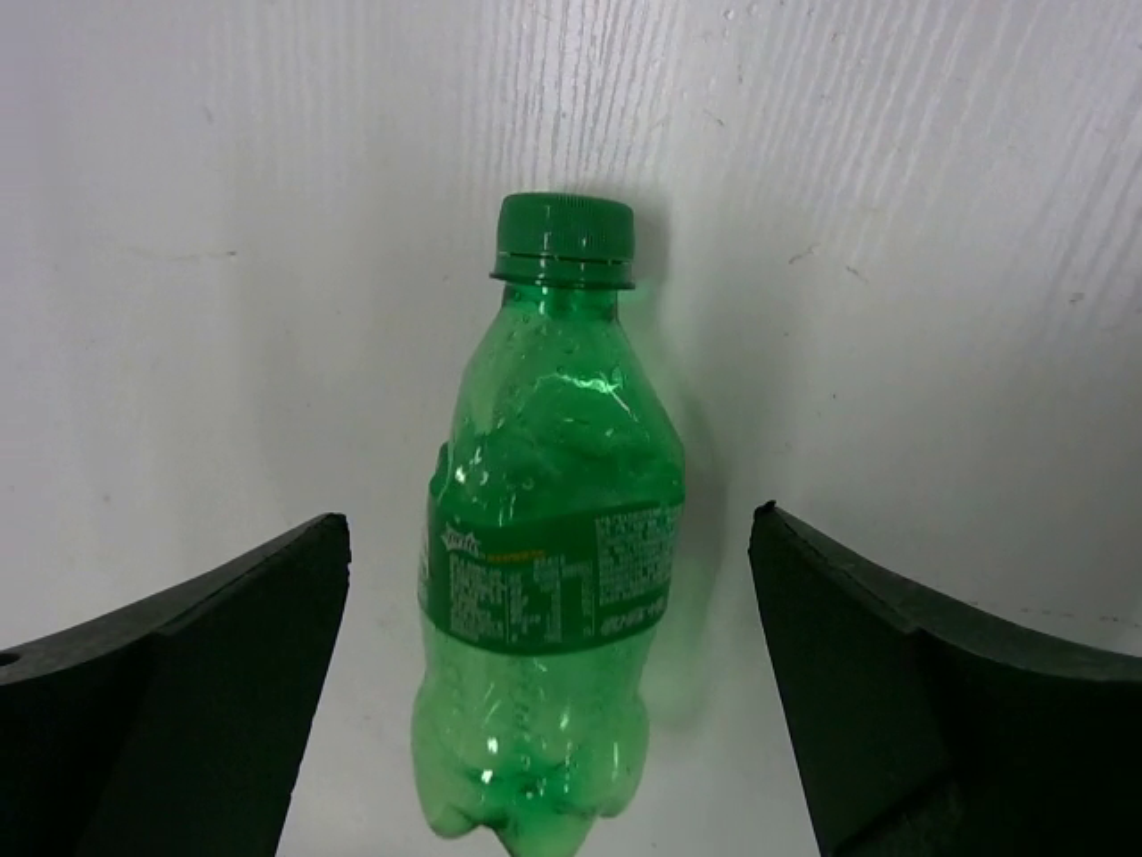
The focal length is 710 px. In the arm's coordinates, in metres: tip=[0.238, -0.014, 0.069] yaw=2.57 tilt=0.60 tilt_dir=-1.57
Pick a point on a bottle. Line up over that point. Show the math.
Bottle: pixel (557, 490)
Spot straight below the gripper: (549, 524)
Gap right in the image: about 0.003 m
Gap up in the image: about 0.009 m
Image right, in the arm's axes = (cos(yaw), sin(yaw)) = (cos(2.57), sin(2.57)) = (-0.841, 0.541)
Image up, in the arm's axes = (-sin(yaw), cos(yaw)) = (-0.541, -0.841)
Move = gap right * image right + gap up * image up = 0.003 * (-0.841, 0.541) + 0.009 * (-0.541, -0.841) = (-0.007, -0.006) m
New position = tip + move = (0.238, -0.014) + (-0.007, -0.006) = (0.231, -0.020) m
Length of the move = sqrt((-0.007)^2 + (-0.006)^2) = 0.009 m
Lined up already (within 0.02 m)? 0.009 < 0.02, so yes
